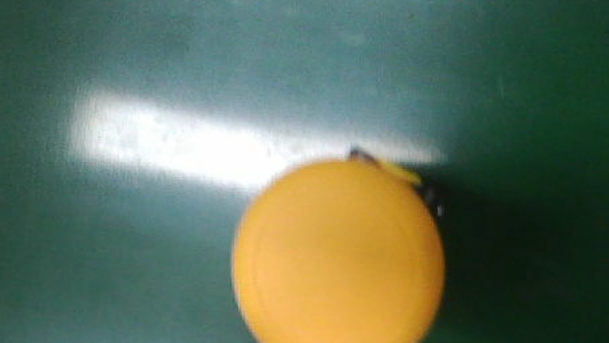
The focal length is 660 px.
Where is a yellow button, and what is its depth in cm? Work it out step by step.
Position in the image: (337, 252)
Edge pixels: (233, 271), (443, 271)
Apparent size = 443 − 233 = 210 px
Real size ≈ 4.0 cm
Distance = focal length × real size / apparent size = 660 × 4.0 / 210 = 12.6 cm
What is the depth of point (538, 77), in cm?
18.1
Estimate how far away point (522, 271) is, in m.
0.185
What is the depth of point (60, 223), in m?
0.199
